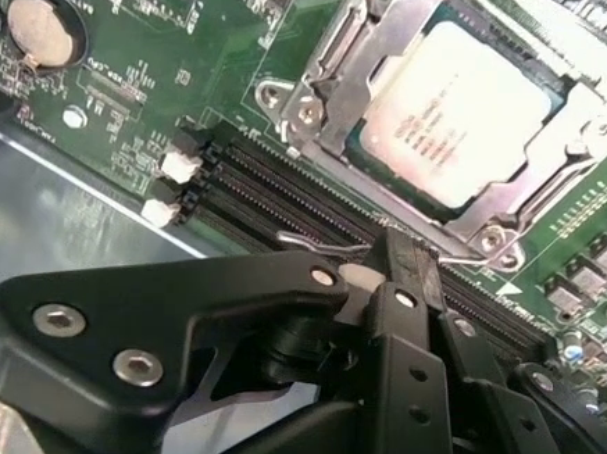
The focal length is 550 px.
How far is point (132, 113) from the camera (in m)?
0.181
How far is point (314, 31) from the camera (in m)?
0.156
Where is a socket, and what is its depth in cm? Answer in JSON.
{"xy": [338, 64], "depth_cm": 15.4}
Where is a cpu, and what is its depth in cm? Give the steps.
Location: (454, 106)
Edge pixels: (392, 74), (518, 167)
Apparent size = √((518 − 392)² + (167 − 74)²) = 157 px
Physical size ≈ 4.6 cm
Distance from the camera = focal length × physical size / apparent size = 550 × 4.6 / 157 = 16.1 cm
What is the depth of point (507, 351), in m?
0.213
